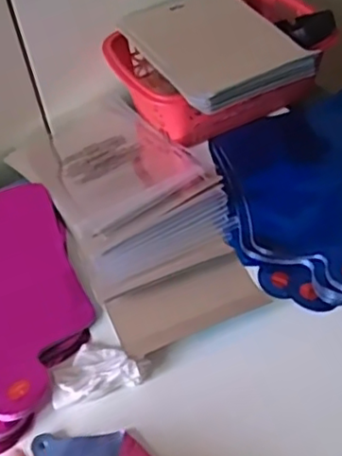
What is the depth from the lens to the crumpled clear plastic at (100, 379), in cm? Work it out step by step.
Edge pixels: (52, 394), (150, 361)
Actual size across the view ≈ 7.2 cm
Size in the image = √((150 − 52)² + (394 − 361)²) = 103 px
Focal length ≈ 630 px
Distance = focal length × actual size ÷ size in the image = 630 × 7.2 ÷ 103 = 44.0 cm
